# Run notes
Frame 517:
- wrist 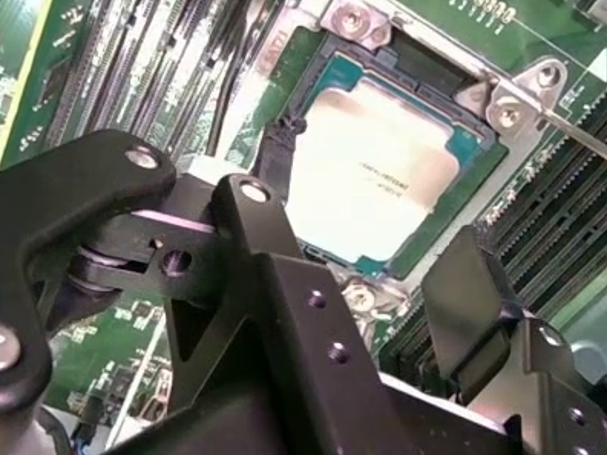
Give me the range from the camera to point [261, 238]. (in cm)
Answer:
10
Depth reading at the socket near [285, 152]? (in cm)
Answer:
14
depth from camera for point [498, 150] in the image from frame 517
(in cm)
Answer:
16
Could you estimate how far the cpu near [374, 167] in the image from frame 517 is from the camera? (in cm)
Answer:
16
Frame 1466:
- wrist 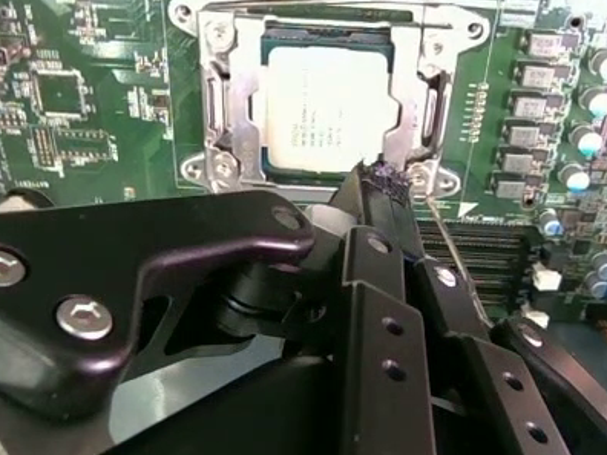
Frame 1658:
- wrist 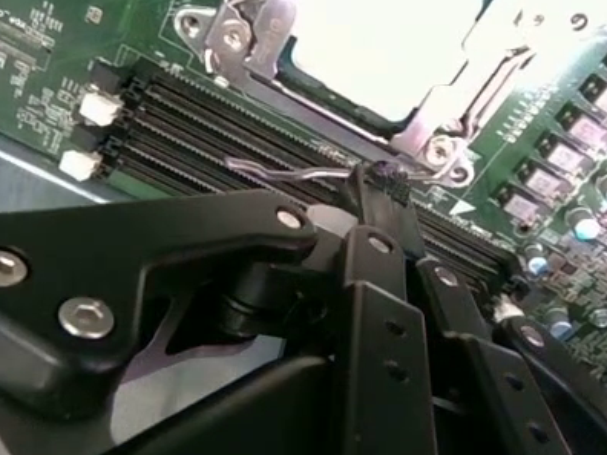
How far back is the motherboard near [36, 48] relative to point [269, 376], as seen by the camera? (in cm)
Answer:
10
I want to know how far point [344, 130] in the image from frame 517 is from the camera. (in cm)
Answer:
15
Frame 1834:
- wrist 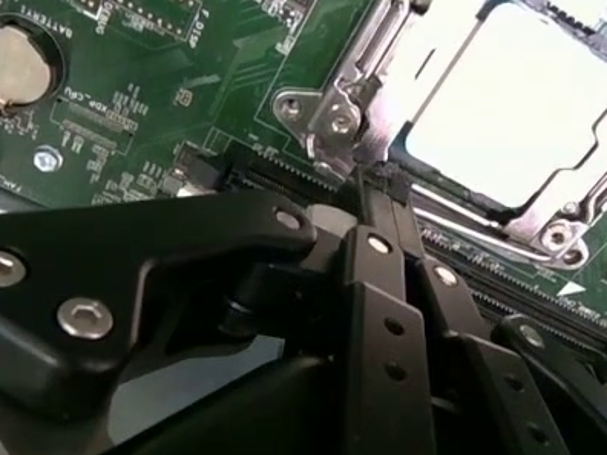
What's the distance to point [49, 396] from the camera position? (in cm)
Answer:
7
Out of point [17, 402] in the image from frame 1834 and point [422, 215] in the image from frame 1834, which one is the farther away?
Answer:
point [422, 215] in the image from frame 1834
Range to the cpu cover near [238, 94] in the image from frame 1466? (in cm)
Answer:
20
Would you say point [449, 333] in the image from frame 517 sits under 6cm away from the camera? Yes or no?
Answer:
no
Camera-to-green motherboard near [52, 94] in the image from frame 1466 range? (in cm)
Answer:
21
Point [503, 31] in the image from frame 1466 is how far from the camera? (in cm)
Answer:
19
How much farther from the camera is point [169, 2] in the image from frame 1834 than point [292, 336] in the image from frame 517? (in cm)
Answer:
7
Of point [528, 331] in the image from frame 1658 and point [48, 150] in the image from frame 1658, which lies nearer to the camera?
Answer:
point [528, 331] in the image from frame 1658
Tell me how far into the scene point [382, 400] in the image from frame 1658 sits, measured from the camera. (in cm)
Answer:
8
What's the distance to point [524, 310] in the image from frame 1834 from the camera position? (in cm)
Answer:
19
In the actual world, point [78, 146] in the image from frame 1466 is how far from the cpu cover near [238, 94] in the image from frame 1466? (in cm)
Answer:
7
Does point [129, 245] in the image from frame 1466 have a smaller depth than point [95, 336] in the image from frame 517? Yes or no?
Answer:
yes
